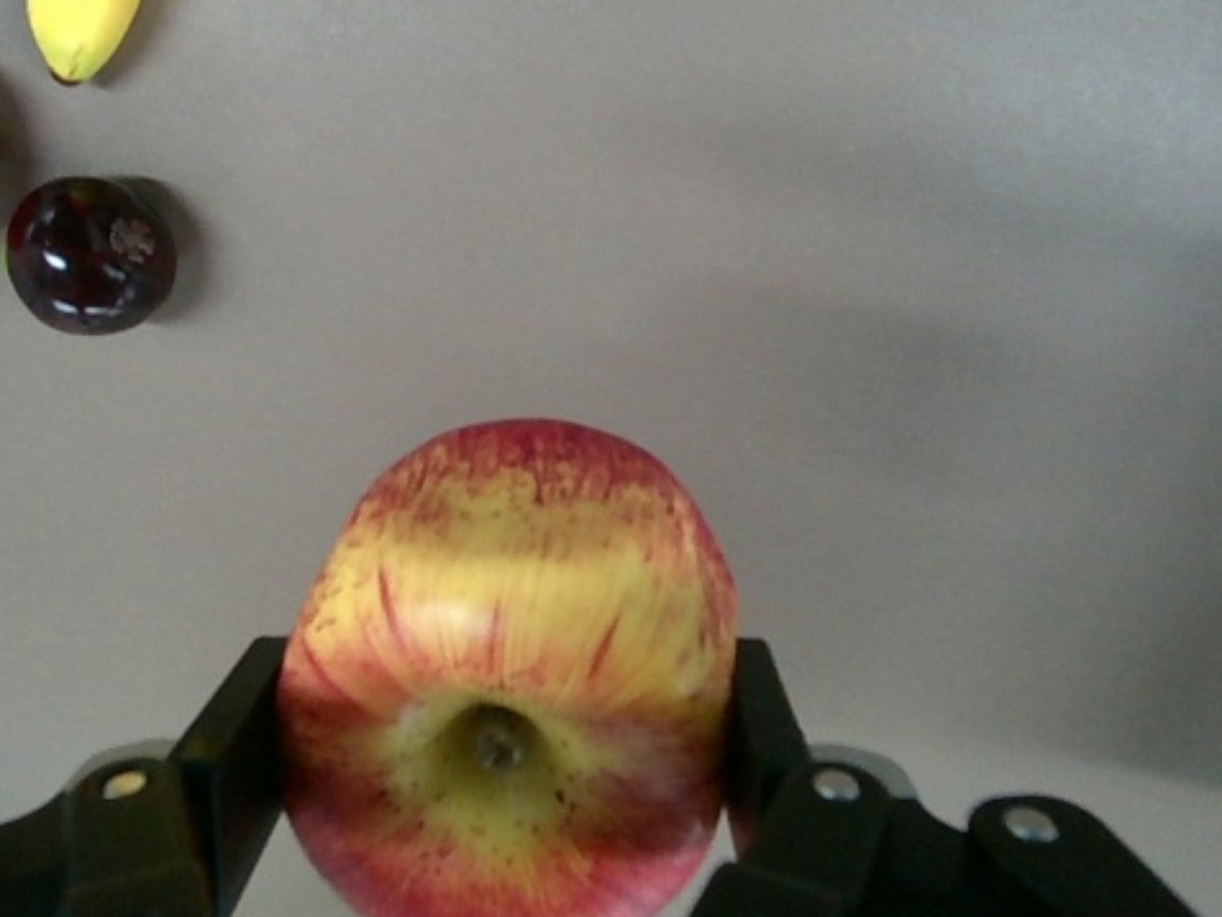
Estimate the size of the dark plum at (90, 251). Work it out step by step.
Actual span ≈ 5.8 cm
Edges: (90, 178), (90, 334)
Span in the image = 334 - 178 = 156 px
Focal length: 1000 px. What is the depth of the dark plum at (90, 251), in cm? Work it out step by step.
Distance from the camera = focal length · actual span / span in the image = 1000 · 5.8 / 156 = 37.2 cm
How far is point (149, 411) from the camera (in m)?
0.432
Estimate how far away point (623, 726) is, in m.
0.124
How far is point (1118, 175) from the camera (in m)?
0.398
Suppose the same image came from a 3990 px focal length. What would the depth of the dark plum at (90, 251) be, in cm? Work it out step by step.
Distance from the camera = focal length · actual span / span in the image = 3990 · 5.8 / 156 = 148.3 cm
